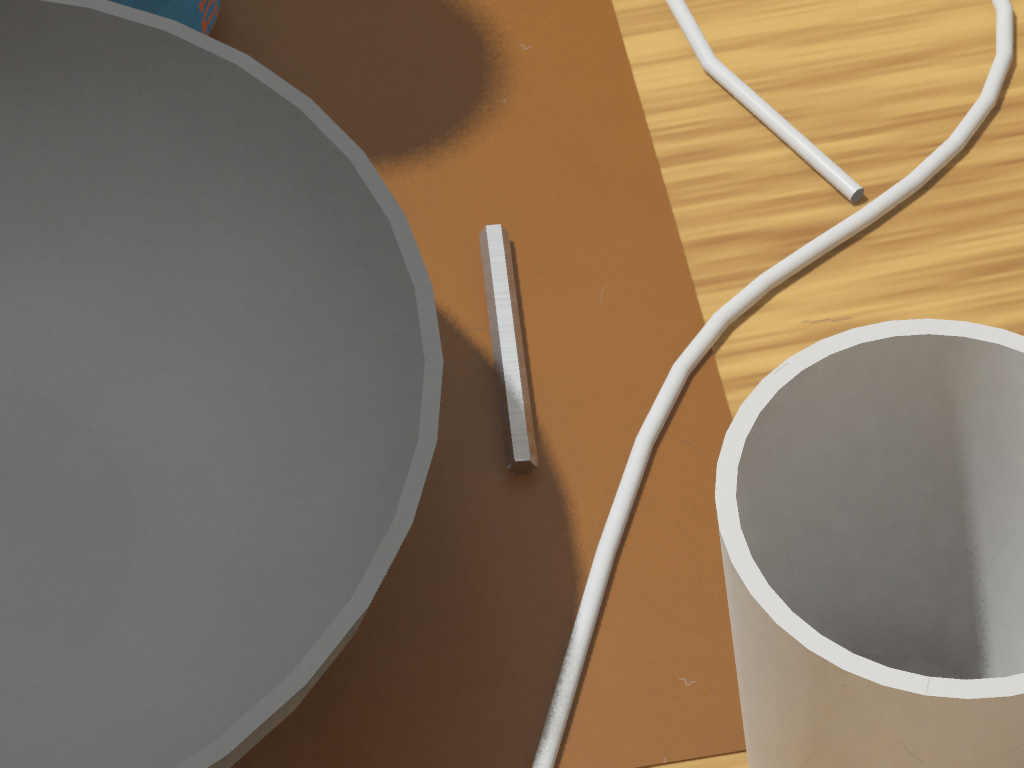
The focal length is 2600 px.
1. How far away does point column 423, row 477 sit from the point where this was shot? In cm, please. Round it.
41
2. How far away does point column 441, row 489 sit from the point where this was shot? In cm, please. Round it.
47
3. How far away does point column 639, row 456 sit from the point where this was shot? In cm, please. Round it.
47
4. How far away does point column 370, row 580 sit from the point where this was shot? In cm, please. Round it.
39
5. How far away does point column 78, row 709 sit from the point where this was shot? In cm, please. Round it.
43
